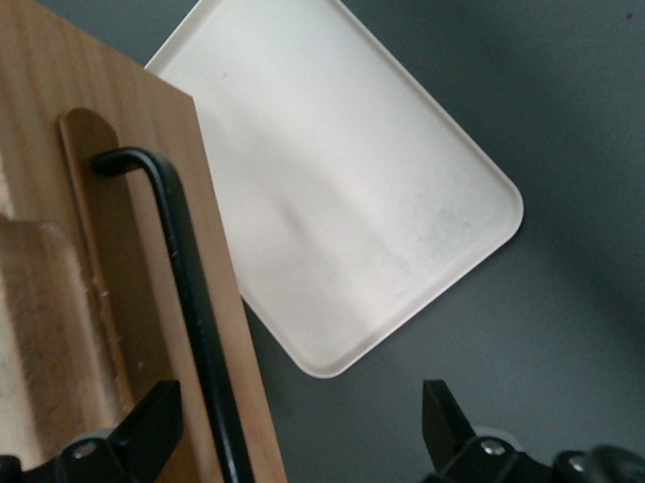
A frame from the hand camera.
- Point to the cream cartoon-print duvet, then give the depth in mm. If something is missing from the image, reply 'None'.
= None
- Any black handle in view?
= yes
